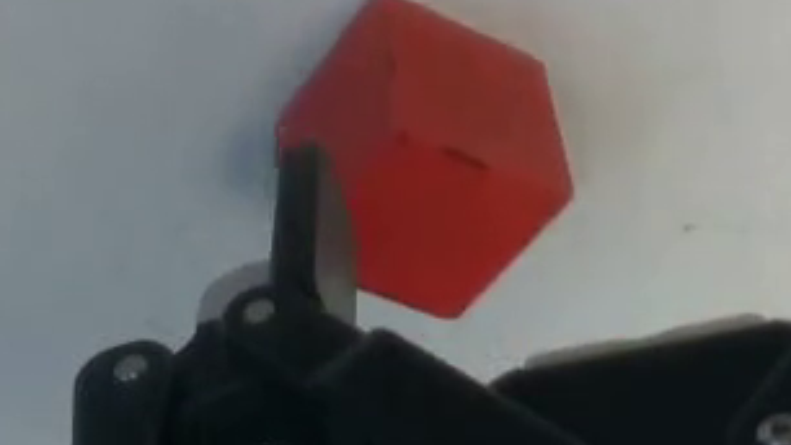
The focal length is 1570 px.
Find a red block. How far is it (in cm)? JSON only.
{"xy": [430, 112], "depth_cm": 34.2}
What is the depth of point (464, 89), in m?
0.354
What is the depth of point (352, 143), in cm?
34.8
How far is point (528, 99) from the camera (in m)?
0.367
